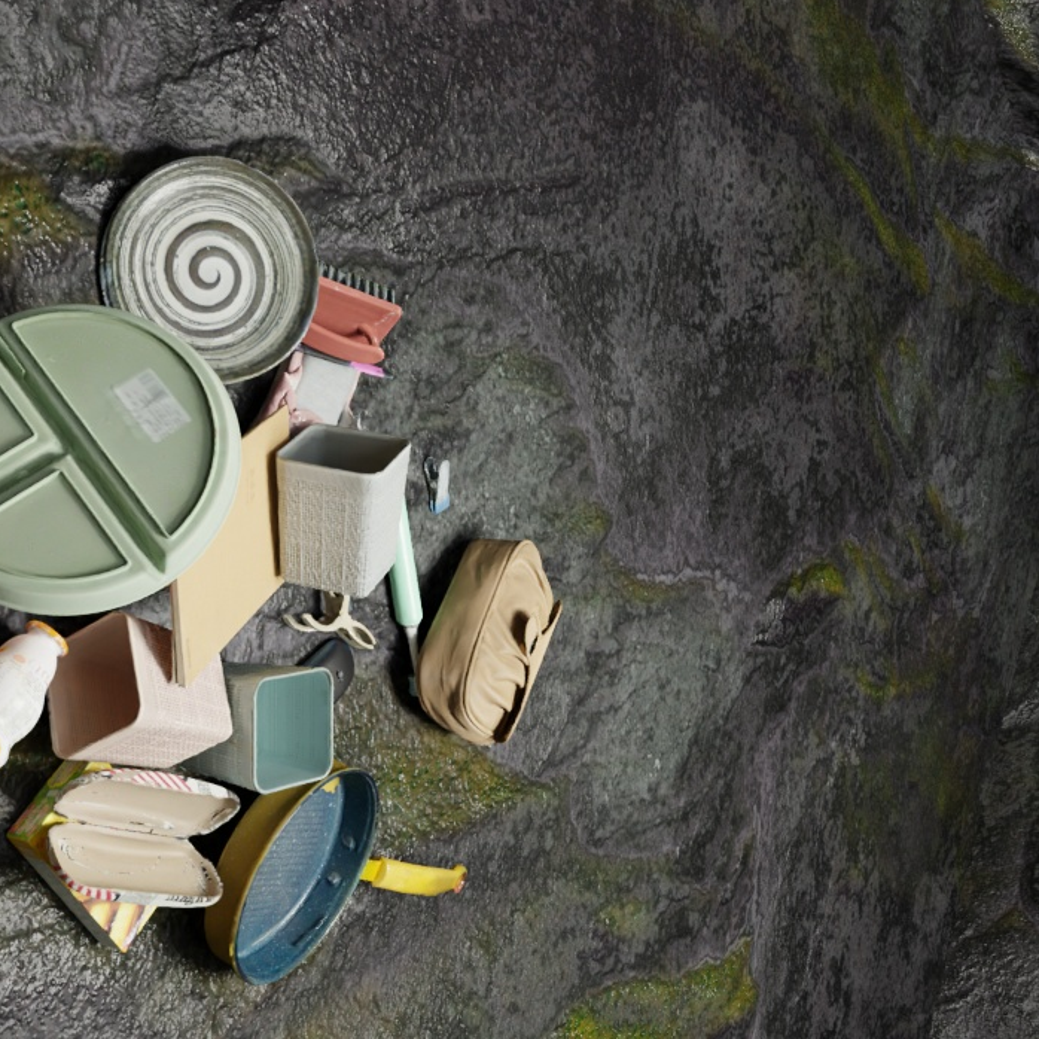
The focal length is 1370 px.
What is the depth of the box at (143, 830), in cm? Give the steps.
Edge pixels: (53, 808), (239, 808)
Physical size parallel to the image plane ≈ 13.7 cm
Size in pixels = 239 - 53 = 186 px
Depth = focal length * physical size / size in pixels = 1370 * 13.7 / 186 = 100.9 cm
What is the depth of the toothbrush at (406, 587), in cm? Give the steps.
Edge pixels: (398, 522), (417, 668)
Physical size parallel to the image plane ≈ 14.2 cm
Size in pixels = sqrt((417 - 398)^2 + (668 - 522)^2) = 147 px
Depth = focal length * physical size / size in pixels = 1370 * 14.2 / 147 = 132.3 cm
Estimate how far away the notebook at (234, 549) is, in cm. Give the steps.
Edge pixels: (291, 429), (173, 674)
Physical size parallel to the image plane ≈ 20.7 cm
Size in pixels = sqrt((291 - 173)^2 + (674 - 429)^2) = 272 px
Depth = focal length * physical size / size in pixels = 1370 * 20.7 / 272 = 104.3 cm
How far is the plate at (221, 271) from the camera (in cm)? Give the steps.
Edge pixels: (121, 200), (309, 326)
Physical size parallel to the image plane ≈ 17.9 cm
Size in pixels = sqrt((309 - 121)^2 + (326 - 200)^2) = 226 px
Depth = focal length * physical size / size in pixels = 1370 * 17.9 / 226 = 108.5 cm
